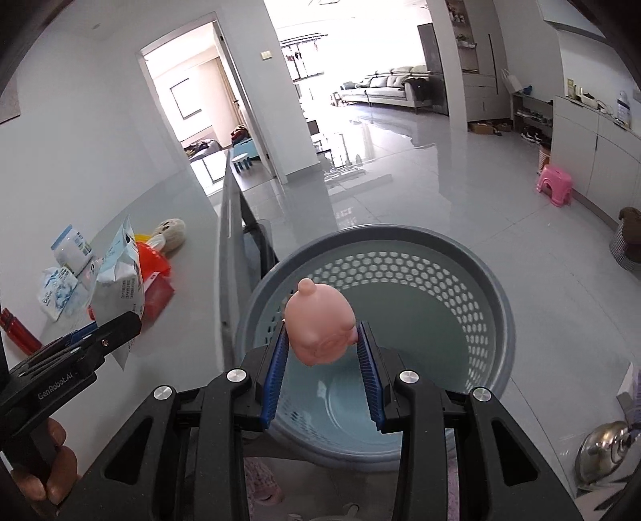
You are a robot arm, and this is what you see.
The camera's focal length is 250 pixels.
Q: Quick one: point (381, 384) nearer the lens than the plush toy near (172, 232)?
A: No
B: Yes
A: B
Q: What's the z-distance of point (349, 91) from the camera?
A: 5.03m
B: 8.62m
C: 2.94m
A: A
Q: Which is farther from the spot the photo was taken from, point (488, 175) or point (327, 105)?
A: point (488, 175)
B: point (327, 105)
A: B
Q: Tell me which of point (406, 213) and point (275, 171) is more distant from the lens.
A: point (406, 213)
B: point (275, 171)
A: B
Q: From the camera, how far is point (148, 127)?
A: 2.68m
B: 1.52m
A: B
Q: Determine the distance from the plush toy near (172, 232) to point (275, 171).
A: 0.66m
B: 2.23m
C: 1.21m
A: B
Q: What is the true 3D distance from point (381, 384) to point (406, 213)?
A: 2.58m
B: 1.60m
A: B
